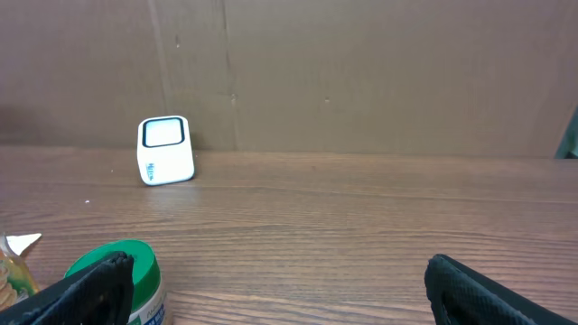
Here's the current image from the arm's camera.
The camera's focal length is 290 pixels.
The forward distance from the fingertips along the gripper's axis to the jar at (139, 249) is 0.122 meters.
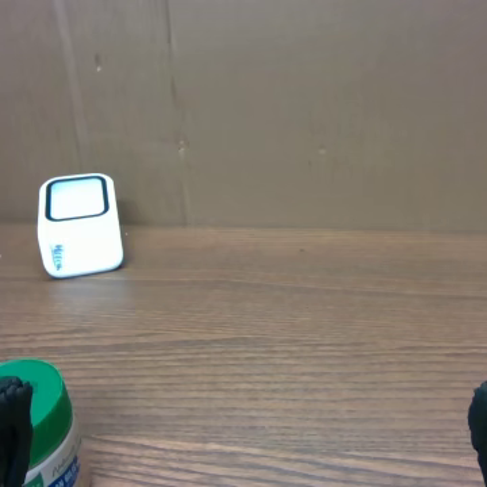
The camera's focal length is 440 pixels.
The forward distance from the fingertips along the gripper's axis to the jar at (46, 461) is 0.085 meters.
